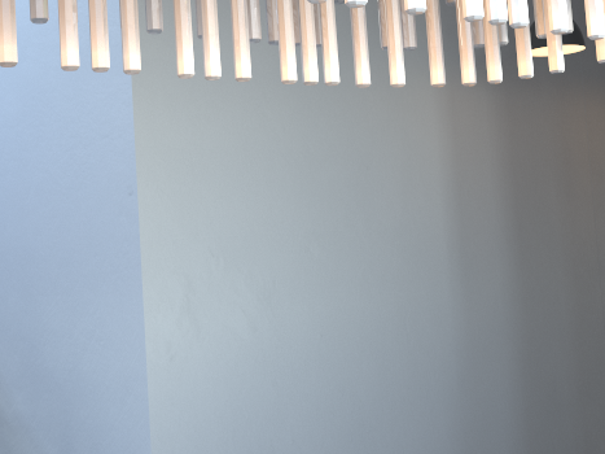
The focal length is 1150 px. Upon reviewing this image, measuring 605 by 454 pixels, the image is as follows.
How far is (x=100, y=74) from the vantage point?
4.56 meters

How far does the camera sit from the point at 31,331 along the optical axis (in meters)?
4.92

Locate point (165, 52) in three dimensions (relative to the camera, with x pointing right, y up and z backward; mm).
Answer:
(-542, 690, -4545)

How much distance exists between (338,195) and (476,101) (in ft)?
4.04

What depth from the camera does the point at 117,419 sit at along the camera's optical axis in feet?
14.8

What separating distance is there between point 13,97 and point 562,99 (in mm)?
3250

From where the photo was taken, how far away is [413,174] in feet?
18.4

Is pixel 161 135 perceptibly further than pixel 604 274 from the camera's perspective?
No

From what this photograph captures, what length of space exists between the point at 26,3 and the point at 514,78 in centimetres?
275

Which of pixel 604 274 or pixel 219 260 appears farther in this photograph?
pixel 604 274

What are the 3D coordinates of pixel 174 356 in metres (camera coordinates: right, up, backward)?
(-0.49, -0.49, -4.49)

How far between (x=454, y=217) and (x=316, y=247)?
3.37ft

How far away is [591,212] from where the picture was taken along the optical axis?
680cm

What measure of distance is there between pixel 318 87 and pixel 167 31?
34.2 inches

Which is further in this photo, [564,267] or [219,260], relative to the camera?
[564,267]

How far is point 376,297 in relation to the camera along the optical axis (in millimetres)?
5350

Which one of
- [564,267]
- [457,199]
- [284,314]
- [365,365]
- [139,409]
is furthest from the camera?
[564,267]

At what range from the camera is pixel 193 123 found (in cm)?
463

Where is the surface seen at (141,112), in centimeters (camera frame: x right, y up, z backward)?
(-62, 44, -445)

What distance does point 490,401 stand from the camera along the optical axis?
233 inches

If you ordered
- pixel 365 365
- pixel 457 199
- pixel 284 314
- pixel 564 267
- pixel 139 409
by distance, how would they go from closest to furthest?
pixel 139 409 → pixel 284 314 → pixel 365 365 → pixel 457 199 → pixel 564 267

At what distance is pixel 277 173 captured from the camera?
4.95 meters

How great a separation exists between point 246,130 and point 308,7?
3961mm
